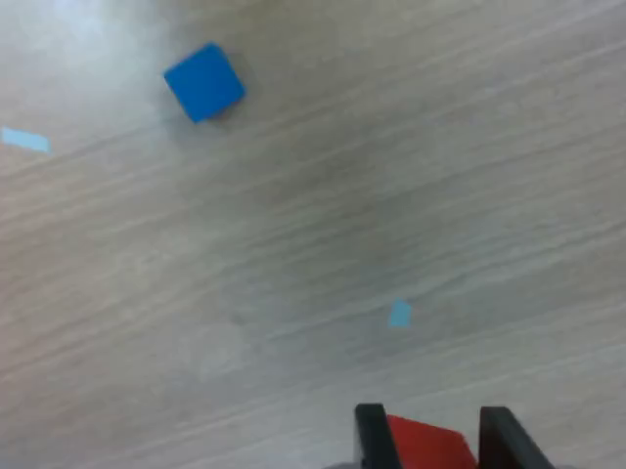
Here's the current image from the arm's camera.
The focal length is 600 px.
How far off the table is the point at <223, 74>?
2.6 cm
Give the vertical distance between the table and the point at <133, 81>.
0.0 cm
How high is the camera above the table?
29.8 cm
